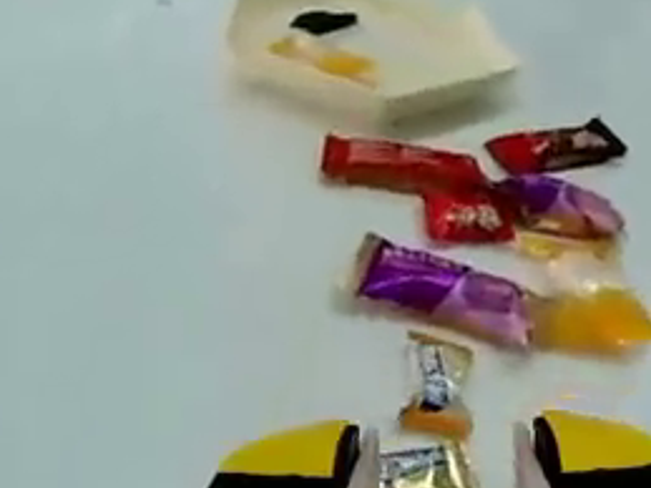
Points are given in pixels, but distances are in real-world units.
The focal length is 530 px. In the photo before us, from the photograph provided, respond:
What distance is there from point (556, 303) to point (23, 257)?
0.237m

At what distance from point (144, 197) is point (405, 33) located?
0.837 ft

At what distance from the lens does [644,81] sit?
1.370ft

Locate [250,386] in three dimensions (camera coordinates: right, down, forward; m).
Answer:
(-0.029, 0.052, 0.190)

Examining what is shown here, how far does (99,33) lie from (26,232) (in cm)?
21.3

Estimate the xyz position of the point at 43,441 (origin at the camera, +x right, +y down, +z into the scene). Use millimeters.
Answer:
(-104, 72, 163)

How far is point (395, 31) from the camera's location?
1.317 feet

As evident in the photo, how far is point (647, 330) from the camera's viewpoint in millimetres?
198

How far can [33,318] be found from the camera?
7.78 inches

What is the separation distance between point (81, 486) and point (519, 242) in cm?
21.8

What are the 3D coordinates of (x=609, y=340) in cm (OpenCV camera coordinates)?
(11.8, 4.4, 20.1)

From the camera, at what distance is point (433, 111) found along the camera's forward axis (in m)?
0.331

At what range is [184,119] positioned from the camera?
0.300 m

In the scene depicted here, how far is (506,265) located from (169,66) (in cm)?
25.4

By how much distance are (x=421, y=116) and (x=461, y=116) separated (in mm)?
28

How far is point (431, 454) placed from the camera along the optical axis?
171 mm

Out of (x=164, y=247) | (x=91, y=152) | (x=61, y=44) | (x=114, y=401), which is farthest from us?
(x=61, y=44)

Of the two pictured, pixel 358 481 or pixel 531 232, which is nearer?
pixel 358 481

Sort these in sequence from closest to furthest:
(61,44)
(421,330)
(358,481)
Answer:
1. (358,481)
2. (421,330)
3. (61,44)

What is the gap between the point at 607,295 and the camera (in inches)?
8.09

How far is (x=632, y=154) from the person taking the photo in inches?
12.67

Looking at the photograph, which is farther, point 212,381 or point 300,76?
point 300,76

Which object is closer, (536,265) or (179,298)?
(179,298)
